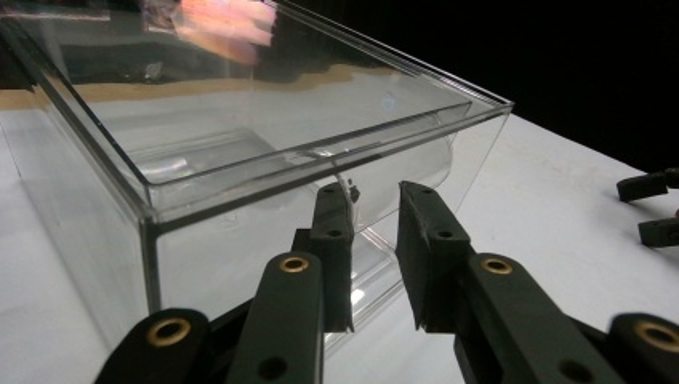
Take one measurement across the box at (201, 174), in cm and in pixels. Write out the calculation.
Physical span ≈ 23.8 cm
Opposite edges: (21, 174), (476, 174)
Span in pixels = 476 - 21 = 455 px
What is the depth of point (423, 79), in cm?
17.9
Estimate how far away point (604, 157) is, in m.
0.49
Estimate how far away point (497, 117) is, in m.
0.15
